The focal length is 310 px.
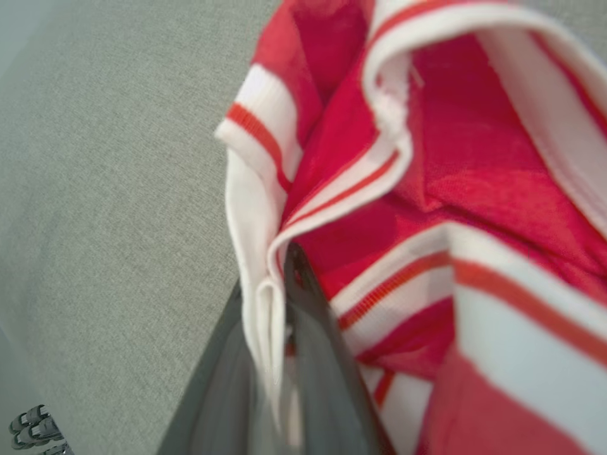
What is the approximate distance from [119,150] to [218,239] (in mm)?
115

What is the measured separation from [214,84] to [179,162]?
0.190 ft

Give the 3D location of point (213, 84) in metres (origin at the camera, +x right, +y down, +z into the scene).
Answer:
(-0.061, -0.097, 0.204)

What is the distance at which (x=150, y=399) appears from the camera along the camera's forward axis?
14.9cm

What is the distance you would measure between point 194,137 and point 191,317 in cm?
11.5

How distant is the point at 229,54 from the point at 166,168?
0.295ft

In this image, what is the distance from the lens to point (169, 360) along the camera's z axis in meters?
0.150

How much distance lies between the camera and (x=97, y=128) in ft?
0.736

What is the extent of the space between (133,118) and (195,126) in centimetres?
6.0

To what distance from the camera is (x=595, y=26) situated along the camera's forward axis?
148 millimetres

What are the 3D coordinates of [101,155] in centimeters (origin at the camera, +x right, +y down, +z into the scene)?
(-15.1, -5.4, 21.5)

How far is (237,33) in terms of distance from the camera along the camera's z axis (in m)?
0.210

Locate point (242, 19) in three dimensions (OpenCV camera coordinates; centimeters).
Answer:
(-4.3, -14.7, 21.3)

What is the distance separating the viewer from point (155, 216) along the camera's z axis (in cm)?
18.7

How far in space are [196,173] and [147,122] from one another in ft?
0.221

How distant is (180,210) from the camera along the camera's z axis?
0.184 m

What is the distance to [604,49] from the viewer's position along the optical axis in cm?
14.1

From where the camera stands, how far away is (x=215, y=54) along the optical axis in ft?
0.688
